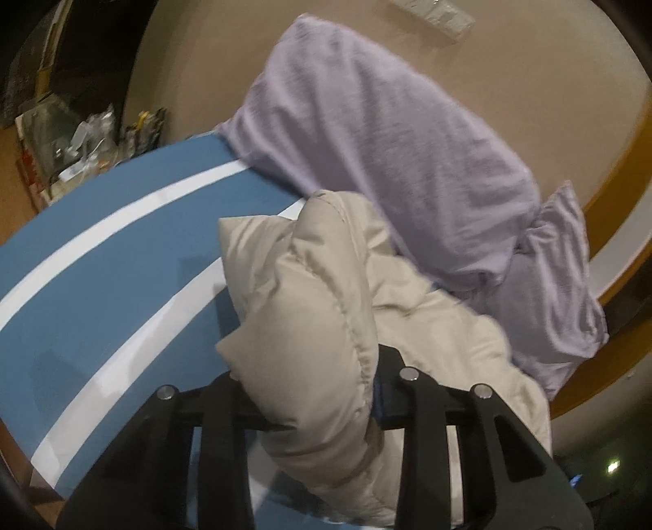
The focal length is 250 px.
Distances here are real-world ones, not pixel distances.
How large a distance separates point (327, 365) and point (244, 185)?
342mm

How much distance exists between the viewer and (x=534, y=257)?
1.282ft

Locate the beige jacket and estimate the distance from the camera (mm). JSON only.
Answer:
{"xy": [310, 310], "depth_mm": 78}

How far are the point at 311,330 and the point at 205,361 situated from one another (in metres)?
0.154

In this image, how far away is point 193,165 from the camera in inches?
12.68

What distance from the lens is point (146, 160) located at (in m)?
0.275

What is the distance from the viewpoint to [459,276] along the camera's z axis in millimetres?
452

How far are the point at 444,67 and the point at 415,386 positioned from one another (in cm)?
56.9

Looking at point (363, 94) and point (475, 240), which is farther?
point (475, 240)

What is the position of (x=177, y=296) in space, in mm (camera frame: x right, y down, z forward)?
(-135, 27, 201)

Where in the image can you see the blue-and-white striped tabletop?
(102, 261)

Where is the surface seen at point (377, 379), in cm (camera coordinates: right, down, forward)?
(1.8, 3.9, 7.9)

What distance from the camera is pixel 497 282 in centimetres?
43.2

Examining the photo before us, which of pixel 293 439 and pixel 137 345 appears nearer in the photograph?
pixel 293 439

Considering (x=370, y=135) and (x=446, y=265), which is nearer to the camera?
(x=370, y=135)

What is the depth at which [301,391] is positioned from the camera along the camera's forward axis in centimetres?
7.0

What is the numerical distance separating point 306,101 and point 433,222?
0.294m

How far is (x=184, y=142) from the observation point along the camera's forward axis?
0.347 metres

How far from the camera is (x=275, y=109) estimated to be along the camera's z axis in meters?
0.355
